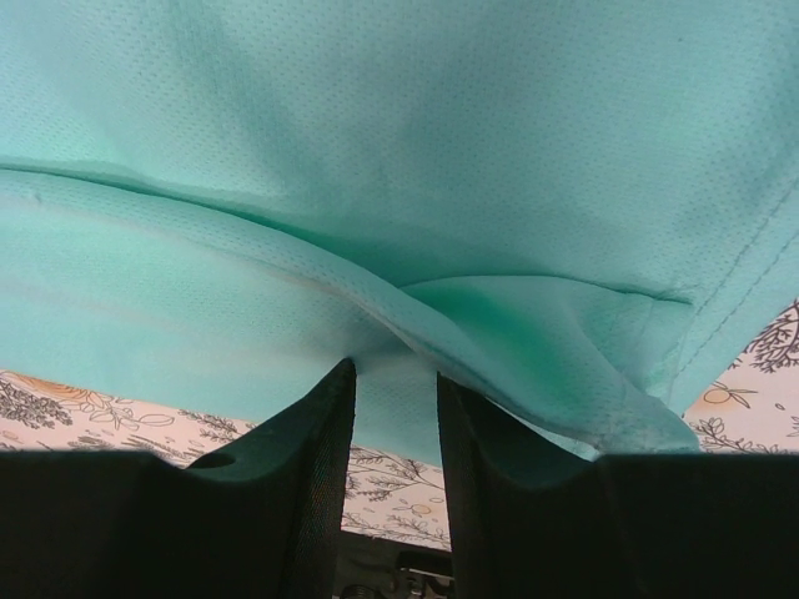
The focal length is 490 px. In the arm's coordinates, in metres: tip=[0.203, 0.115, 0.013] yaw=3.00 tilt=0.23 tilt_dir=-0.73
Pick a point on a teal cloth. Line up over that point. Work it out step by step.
Teal cloth: at (522, 199)
Going straight down, the gripper lands at: (395, 368)
Error right in the picture: about 0.029 m
Error up in the picture: about 0.058 m
Picture right, in the arm's axes = (cos(yaw), sin(yaw)) = (cos(3.00), sin(3.00)) = (-0.990, 0.141)
Picture up, in the arm's axes = (-sin(yaw), cos(yaw)) = (-0.141, -0.990)
Move = error right * picture right + error up * picture up = 0.029 * (-0.990, 0.141) + 0.058 * (-0.141, -0.990) = (-0.037, -0.053) m
Goal = tip + move = (0.203, 0.115) + (-0.037, -0.053) = (0.166, 0.062) m
Length of the move = sqrt((-0.037)^2 + (-0.053)^2) = 0.065 m
Lined up before moving (within 0.02 m)? 0.065 >= 0.02, so no
